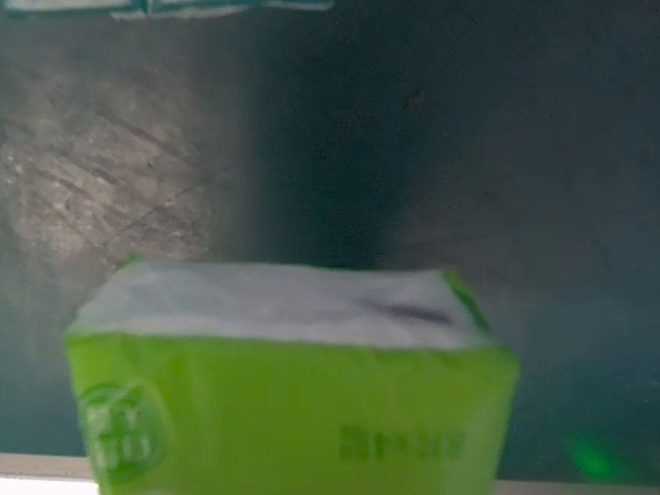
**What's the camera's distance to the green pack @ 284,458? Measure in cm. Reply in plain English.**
The green pack @ 284,458 sits 5.6 centimeters from the camera.

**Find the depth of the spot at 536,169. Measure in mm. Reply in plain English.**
From the viewpoint of this photo, the spot at 536,169 is 131 millimeters away.

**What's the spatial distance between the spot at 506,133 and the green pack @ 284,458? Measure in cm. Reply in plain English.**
The actual distance between the spot at 506,133 and the green pack @ 284,458 is close to 9.5 centimeters.

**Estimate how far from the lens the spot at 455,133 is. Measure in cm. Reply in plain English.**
Along the camera's viewing axis, the spot at 455,133 is 12.5 centimeters out.

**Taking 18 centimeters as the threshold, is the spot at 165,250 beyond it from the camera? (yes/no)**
No.

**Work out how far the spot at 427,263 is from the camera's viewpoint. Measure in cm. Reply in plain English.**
From the lens, the spot at 427,263 is about 13.8 centimeters away.

